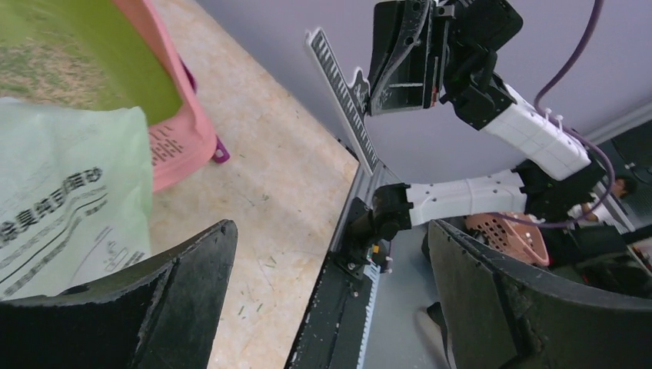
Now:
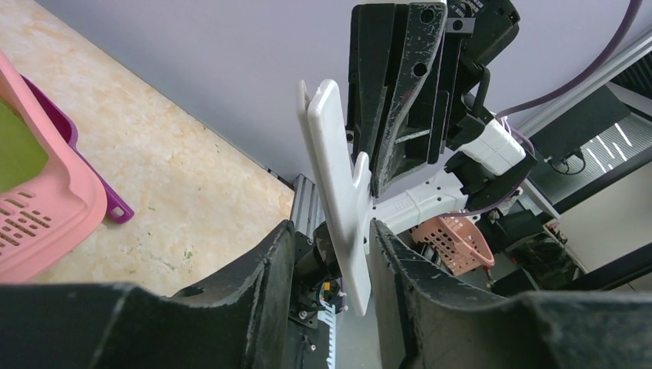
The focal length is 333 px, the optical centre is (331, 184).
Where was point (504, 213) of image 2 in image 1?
[581, 225]
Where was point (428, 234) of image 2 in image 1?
[482, 223]
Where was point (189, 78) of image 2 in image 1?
[281, 50]
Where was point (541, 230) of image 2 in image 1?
[624, 250]
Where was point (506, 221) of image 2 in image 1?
[581, 233]
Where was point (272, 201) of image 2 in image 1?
[338, 167]
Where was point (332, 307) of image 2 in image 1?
[378, 267]
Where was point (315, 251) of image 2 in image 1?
[370, 215]
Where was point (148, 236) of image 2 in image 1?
[238, 177]
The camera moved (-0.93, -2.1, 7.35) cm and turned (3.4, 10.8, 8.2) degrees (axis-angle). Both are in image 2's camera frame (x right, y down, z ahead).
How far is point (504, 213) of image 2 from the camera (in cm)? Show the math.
Match in image 1: (581, 225)
Lens distortion: small
With the camera's turn undone = (581, 225) rotated by (-3.4, -10.8, -8.2) degrees = (499, 211)
Parallax in x = 499 - 504 = -5 px, too small to triangulate
Depth ~ 425.0 cm
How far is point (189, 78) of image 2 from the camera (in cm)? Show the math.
Match in image 1: (281, 50)
Lens distortion: small
With the camera's turn undone = (281, 50) rotated by (-3.4, -10.8, -8.2) degrees = (198, 79)
Parallax in x = 198 - 189 = 9 px, too small to triangulate
Depth ~ 72.8 cm
